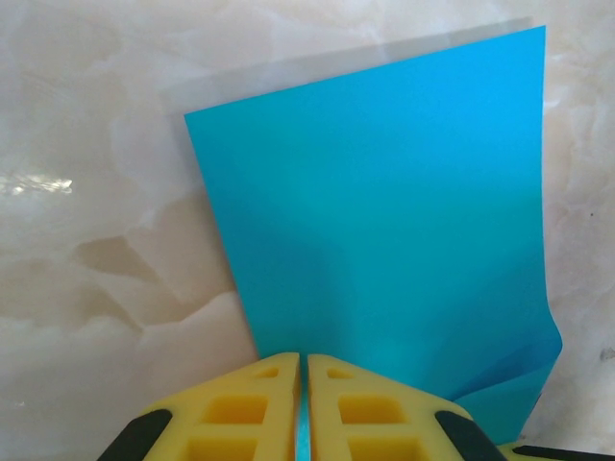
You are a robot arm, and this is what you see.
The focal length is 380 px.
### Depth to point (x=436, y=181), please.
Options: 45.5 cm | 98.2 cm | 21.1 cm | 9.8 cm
9.8 cm

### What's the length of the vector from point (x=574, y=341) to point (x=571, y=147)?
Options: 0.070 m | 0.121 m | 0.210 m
0.070 m

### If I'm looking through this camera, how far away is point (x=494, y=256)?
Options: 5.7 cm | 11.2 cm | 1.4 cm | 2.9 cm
11.2 cm

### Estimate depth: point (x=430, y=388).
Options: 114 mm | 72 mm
114 mm

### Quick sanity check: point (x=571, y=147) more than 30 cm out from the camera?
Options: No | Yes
No

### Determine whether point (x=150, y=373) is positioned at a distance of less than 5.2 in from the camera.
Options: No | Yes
Yes

